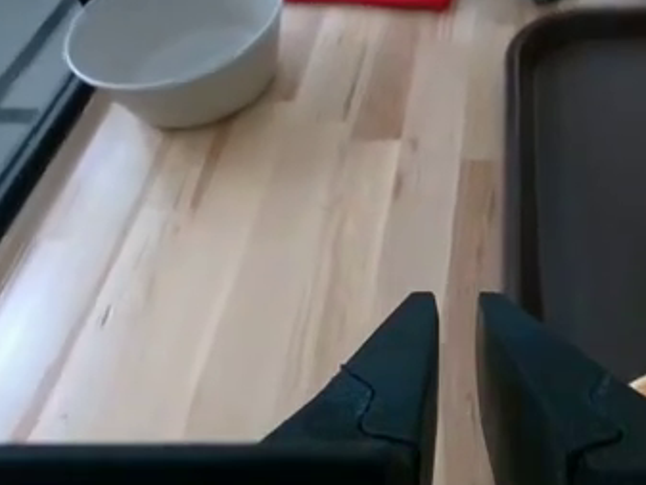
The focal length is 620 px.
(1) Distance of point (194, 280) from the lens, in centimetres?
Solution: Looks like 41 centimetres.
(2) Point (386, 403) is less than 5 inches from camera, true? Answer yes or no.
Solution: Yes
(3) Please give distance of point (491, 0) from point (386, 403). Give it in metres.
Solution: Straight line: 0.54 metres.
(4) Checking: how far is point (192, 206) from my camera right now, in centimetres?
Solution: Maybe 45 centimetres.
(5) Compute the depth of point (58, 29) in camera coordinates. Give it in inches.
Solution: About 100 inches from the camera.
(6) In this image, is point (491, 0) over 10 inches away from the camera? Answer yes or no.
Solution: Yes
